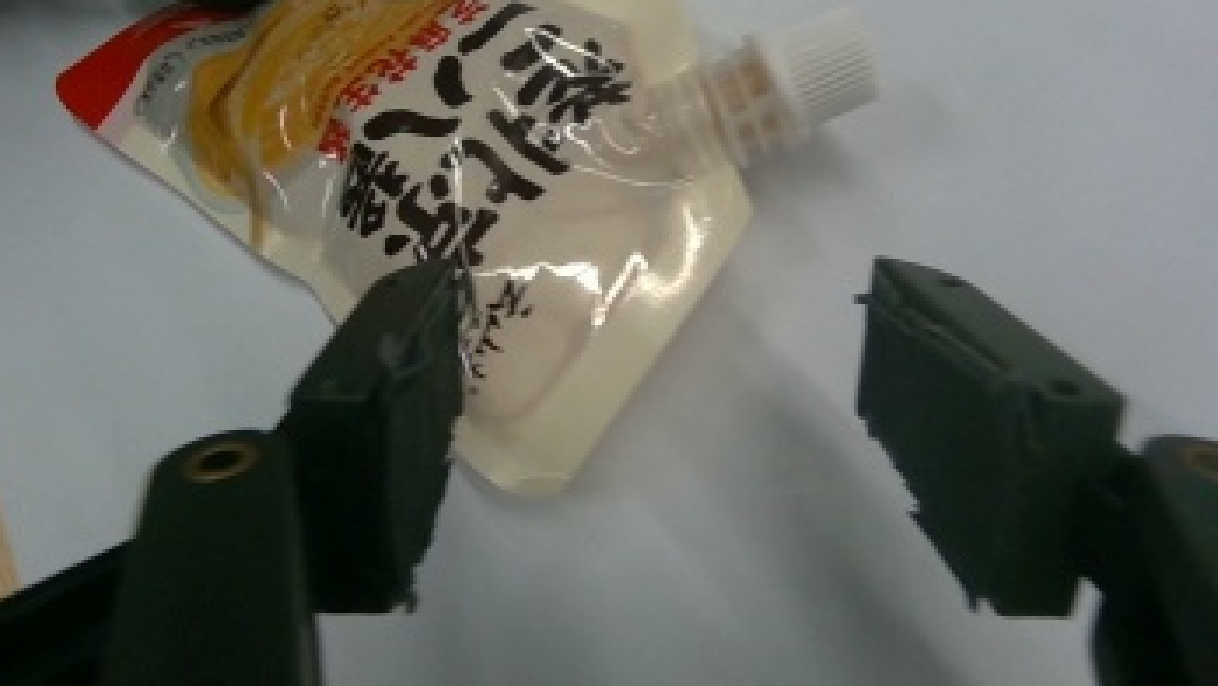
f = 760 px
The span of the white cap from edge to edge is 17 millimetres.
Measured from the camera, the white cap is 135 millimetres away.
